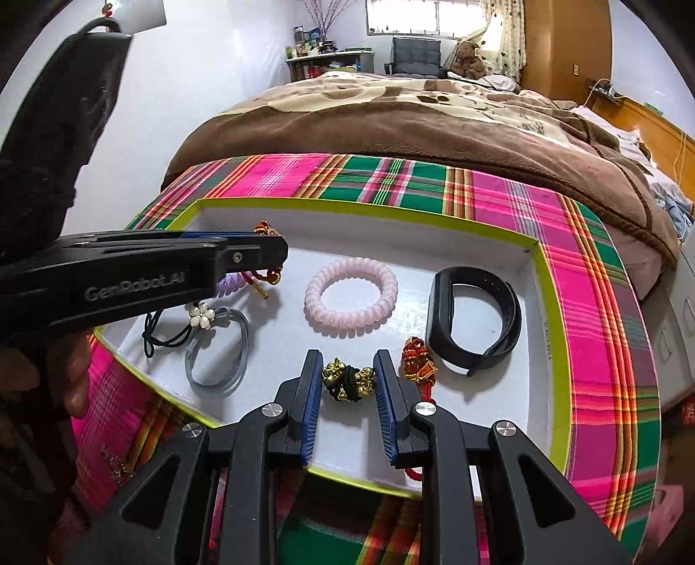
pixel <340, 337> depth from viewpoint: 14.6 centimetres
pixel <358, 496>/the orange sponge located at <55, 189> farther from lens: no orange sponge visible
can see the red-and-gold charm: true
